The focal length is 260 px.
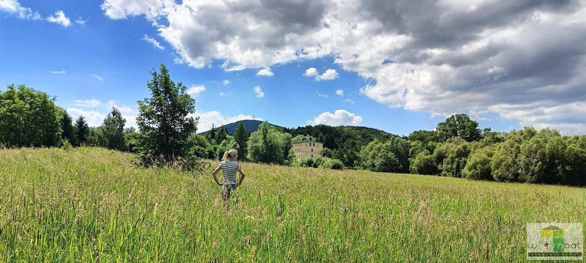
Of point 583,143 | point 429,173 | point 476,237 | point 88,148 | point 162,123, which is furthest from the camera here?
point 429,173

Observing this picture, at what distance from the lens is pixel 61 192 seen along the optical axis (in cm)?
420

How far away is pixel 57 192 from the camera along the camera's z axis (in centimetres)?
425

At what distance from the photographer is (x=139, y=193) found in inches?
204

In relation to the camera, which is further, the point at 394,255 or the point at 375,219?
the point at 375,219

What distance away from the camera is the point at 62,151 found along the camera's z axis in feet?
46.6

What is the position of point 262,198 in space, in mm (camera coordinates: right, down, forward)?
(-745, 1617, 6352)

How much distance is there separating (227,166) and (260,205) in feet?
9.16

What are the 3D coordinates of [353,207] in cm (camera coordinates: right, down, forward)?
(130, 164, 570)

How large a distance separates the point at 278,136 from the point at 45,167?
210 feet

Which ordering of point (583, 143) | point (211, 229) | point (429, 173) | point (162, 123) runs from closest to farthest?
point (211, 229), point (162, 123), point (583, 143), point (429, 173)

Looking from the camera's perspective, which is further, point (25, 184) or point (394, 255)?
point (25, 184)

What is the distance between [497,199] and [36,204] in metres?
11.9

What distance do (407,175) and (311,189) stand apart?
35172 millimetres

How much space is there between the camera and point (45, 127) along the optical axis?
1800 inches

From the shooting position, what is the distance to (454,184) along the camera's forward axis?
16.3m

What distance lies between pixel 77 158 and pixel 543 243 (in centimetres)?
1484

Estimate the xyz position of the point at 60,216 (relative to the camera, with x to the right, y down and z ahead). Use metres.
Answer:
(-3.31, 1.22, 3.77)

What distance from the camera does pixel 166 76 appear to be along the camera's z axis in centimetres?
1238

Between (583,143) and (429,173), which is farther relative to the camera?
(429,173)

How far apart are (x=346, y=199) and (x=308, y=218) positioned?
157 centimetres

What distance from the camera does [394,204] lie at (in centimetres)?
662

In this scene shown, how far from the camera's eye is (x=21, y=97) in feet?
148
